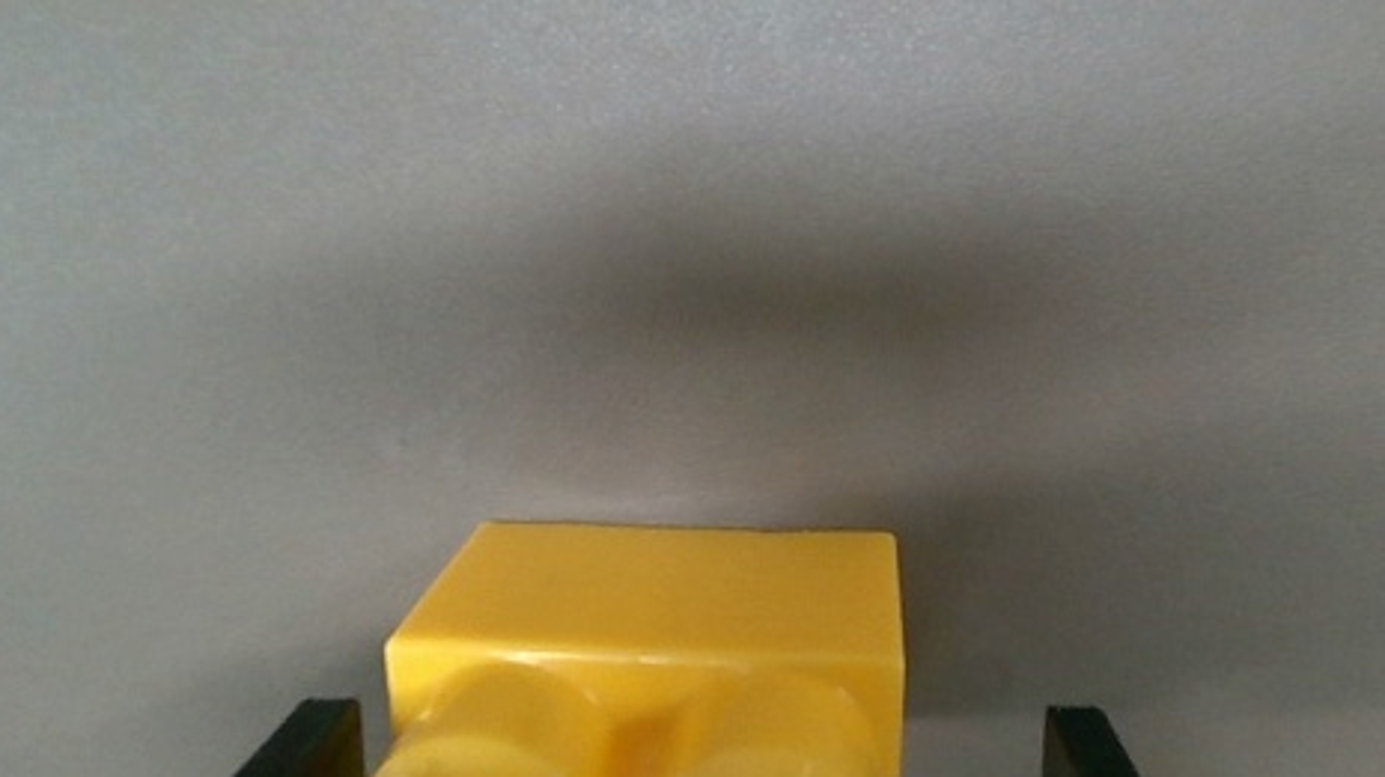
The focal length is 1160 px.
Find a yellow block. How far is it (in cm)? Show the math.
Position in the image: (662, 701)
Edge pixels: (397, 736), (900, 751)
Size in the image = √((900 - 397)² + (751 - 736)²) = 503 px
Real size ≈ 5.7 cm
Distance = focal length × real size / size in the image = 1160 × 5.7 / 503 = 13.1 cm
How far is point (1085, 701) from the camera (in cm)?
17.1
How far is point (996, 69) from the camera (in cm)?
15.5
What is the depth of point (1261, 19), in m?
0.152
